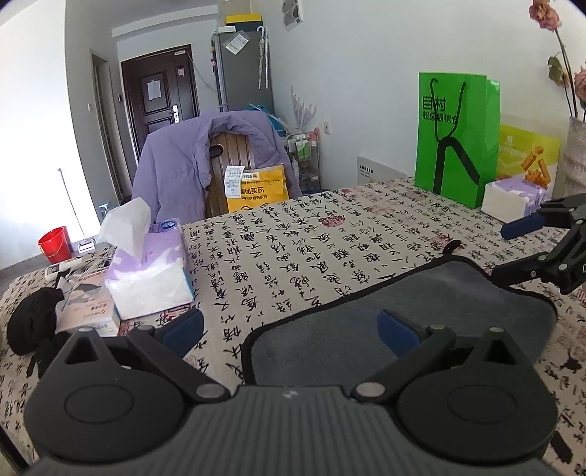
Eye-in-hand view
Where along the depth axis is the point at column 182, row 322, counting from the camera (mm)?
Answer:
109
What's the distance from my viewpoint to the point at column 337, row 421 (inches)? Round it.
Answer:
2
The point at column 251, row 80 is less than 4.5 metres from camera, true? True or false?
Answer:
true
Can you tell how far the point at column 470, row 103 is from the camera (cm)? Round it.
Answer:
40
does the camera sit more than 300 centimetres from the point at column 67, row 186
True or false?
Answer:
false
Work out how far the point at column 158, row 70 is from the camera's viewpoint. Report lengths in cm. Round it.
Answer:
341
